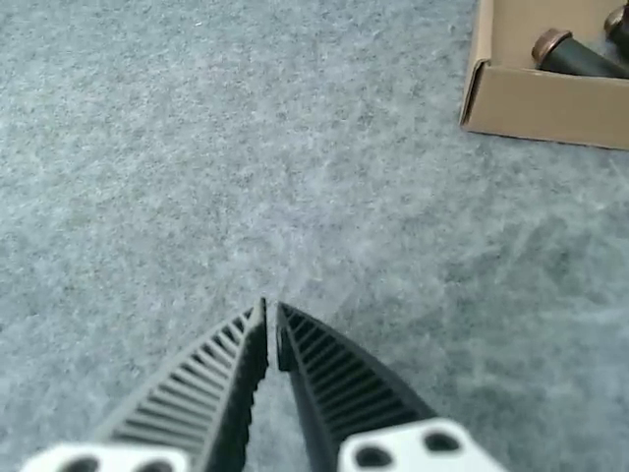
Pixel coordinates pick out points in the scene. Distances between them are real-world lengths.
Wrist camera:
the spot at pixel (x=289, y=156) → the spot at pixel (x=71, y=120) length	5 in
the spot at pixel (x=289, y=156) distance to camera	9 in
camera depth of the spot at pixel (x=540, y=27)	10 in
the spot at pixel (x=71, y=120) depth	10 in
distance camera to the spot at pixel (x=301, y=121)	9 in
depth to the spot at pixel (x=287, y=155)	9 in
